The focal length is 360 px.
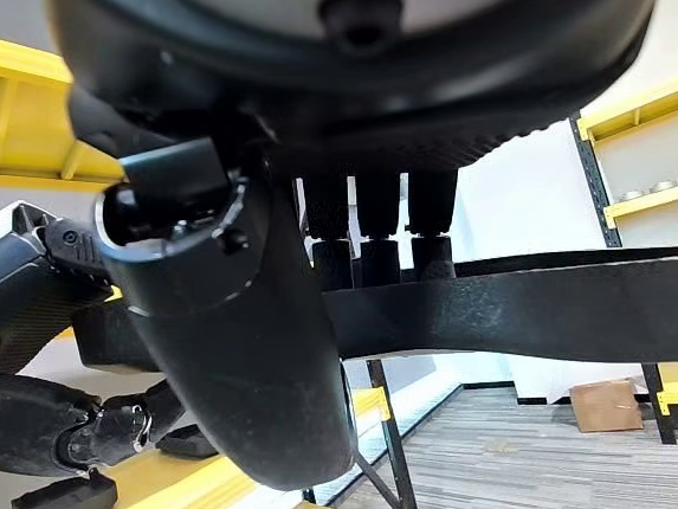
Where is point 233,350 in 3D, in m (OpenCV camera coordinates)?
(-0.019, 0.018, 0.064)

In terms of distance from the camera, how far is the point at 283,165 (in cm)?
6.6

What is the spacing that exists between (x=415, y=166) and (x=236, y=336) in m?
0.051

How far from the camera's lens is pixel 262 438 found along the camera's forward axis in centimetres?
7.7

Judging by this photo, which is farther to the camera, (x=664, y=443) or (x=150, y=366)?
(x=664, y=443)

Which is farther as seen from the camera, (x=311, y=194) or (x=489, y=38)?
(x=311, y=194)

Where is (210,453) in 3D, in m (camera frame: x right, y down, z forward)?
(-0.276, 0.426, 0.744)

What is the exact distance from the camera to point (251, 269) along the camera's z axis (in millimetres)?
60

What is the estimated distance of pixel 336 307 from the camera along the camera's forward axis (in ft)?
0.302

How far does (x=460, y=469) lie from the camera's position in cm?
146.9

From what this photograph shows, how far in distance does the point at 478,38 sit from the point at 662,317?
66mm

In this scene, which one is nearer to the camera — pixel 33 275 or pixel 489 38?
pixel 489 38

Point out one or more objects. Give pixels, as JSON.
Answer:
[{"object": "black strip", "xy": [528, 311]}]

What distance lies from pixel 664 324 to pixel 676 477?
164.7cm

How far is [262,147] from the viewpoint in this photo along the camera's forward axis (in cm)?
6.1

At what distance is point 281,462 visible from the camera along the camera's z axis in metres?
0.082

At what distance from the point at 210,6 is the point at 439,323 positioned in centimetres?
7.3

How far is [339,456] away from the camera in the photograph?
89 mm
